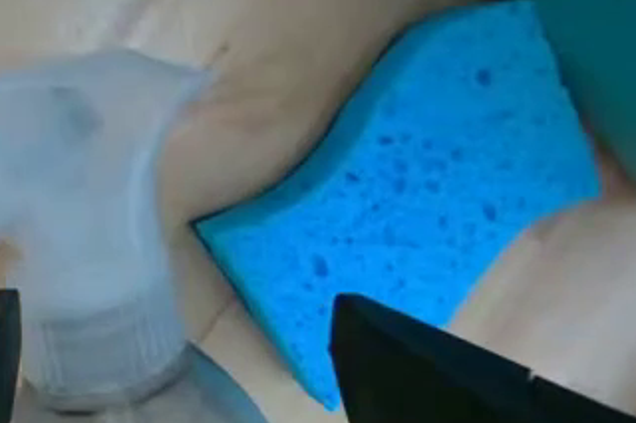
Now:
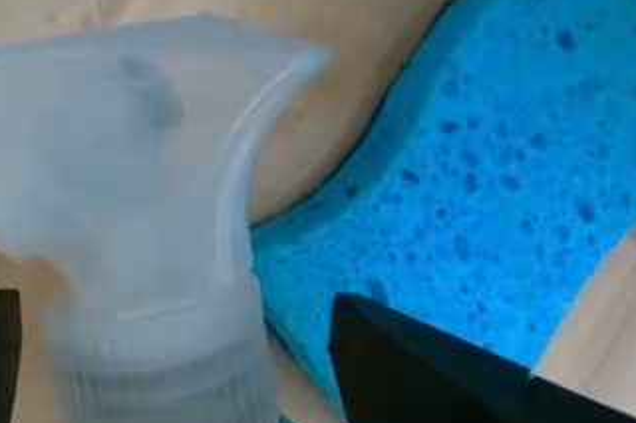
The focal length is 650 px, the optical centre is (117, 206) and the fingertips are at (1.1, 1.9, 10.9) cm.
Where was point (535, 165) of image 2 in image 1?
[453, 174]
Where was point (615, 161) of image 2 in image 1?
[515, 174]
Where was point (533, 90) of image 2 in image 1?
[455, 115]
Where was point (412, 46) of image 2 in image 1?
[364, 72]
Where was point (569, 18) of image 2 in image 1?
[488, 60]
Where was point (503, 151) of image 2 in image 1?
[428, 162]
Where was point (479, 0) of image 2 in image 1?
[419, 39]
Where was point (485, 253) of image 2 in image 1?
[408, 240]
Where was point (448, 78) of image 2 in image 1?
[387, 101]
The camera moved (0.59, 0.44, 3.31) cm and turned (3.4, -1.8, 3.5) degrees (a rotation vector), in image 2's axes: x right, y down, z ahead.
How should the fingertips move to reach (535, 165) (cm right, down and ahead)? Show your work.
Same point in image 1: (453, 174)
Lens distortion: small
With the camera's turn undone = (453, 174) rotated by (-3.4, 1.8, -3.5) degrees = (477, 191)
Shift in x = 477 − 535 = -58 px
Pixels from centre = 477 − 117 = 360 px
Depth = (focal length × move right − pixels from centre × move ahead) / shift = (650 × 0.59 − 360 × 3.31) / (-58) = (383.5 − 1191.6) / (-58) = -808.1 / (-58) = 13.9 cm
Right of the camera = (x − centre x) × depth / focal length = (535 − 117) × 13.9 / 650 = 8.9 cm
Down from the camera = (y − centre y) × depth / focal length = (165 − 206) × 13.9 / 650 = -0.9 cm
Offset = (right, down, depth) − fingertips = (8.9, -0.9, 13.9) − (1.1, 1.9, 10.9) = (7.8, -2.8, 3.0) cm
Is that point where the fingertips would close? no
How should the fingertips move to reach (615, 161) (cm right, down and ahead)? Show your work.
Same point in image 1: (515, 174)
Lens distortion: small
With the camera's turn undone = (515, 174) rotated by (-3.4, 1.8, -3.5) degrees = (541, 187)
Shift in x = 541 − 615 = -74 px
Pixels from centre = 541 − 117 = 424 px
Depth = (focal length × move right − pixels from centre × move ahead) / shift = (650 × 0.59 − 424 × 3.31) / (-74) = (383.5 − 1403.44) / (-74) = -1019.94 / (-74) = 13.8 cm
Right of the camera = (x − centre x) × depth / focal length = (615 − 117) × 13.8 / 650 = 10.6 cm
Down from the camera = (y − centre y) × depth / focal length = (161 − 206) × 13.8 / 650 = -1.0 cm
Offset = (right, down, depth) − fingertips = (10.6, -1.0, 13.8) − (1.1, 1.9, 10.9) = (9.5, -2.9, 2.9) cm
Is that point where the fingertips would close? no
